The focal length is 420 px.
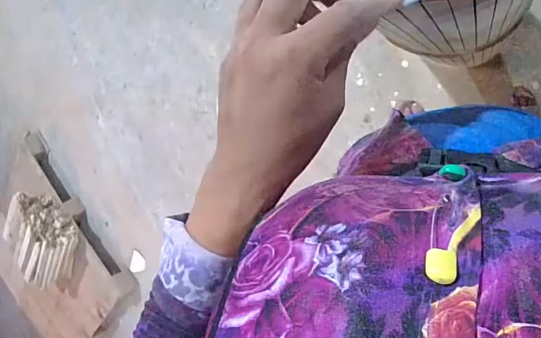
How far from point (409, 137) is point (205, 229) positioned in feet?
0.518

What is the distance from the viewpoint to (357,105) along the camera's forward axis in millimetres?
1212

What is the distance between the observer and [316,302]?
0.161m

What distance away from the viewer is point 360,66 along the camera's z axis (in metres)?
1.199

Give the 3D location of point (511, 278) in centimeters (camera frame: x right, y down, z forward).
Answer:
(9.3, 4.0, 13.7)

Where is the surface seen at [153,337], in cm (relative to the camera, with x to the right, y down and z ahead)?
(-9.3, 11.8, 28.5)

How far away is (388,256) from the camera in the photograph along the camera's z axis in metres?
0.163

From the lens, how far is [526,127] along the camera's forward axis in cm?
26.9

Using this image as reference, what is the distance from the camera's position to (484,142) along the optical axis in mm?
254

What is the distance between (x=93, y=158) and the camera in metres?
1.780

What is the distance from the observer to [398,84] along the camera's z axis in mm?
1149

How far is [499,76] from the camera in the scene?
1.005 metres

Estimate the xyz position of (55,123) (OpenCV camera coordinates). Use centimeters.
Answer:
(-106.9, -28.1, 185.2)
